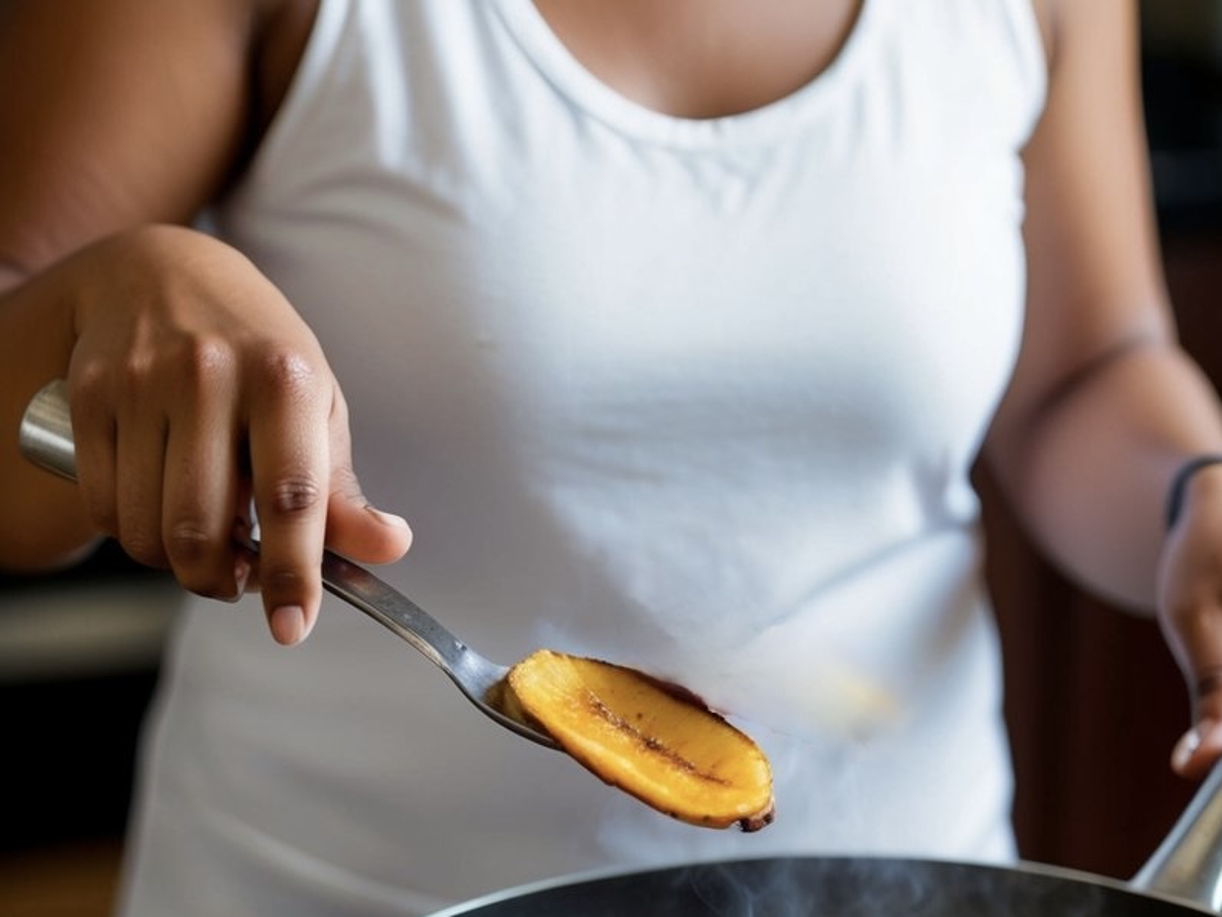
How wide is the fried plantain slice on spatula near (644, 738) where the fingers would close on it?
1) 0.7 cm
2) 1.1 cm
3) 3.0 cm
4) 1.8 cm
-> 3
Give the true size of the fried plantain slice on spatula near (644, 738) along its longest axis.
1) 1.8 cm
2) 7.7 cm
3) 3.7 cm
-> 2
